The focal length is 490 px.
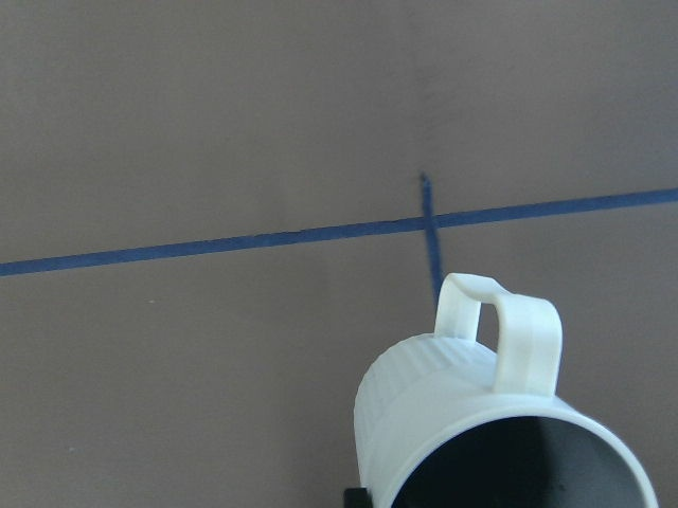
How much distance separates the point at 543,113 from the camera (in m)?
0.381

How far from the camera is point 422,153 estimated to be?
1.254 feet

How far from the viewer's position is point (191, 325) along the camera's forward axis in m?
0.382

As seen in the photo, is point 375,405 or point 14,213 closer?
point 375,405

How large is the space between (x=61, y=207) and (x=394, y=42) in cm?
29.3

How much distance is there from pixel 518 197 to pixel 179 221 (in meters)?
0.263

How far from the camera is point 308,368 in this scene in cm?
37.7

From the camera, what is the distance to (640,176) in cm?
37.6

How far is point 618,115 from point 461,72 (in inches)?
4.93

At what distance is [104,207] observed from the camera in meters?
0.389

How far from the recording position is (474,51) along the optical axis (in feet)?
1.264

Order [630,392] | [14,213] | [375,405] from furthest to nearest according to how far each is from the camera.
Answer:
[14,213] → [630,392] → [375,405]

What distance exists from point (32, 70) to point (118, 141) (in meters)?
0.093

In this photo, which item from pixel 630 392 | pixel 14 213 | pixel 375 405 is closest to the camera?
pixel 375 405

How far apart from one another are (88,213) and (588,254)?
38.9cm

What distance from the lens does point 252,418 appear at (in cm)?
37.6

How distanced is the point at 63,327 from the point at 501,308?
1.136 ft

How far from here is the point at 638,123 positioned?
0.379 metres

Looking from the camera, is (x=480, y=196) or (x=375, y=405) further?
(x=480, y=196)

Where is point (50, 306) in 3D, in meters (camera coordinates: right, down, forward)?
(-0.227, 0.039, 0.386)

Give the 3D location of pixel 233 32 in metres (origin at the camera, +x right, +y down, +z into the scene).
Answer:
(-0.084, -0.179, 0.391)

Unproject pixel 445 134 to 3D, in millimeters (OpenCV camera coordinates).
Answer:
(82, -95, 382)

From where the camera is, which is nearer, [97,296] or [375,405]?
[375,405]
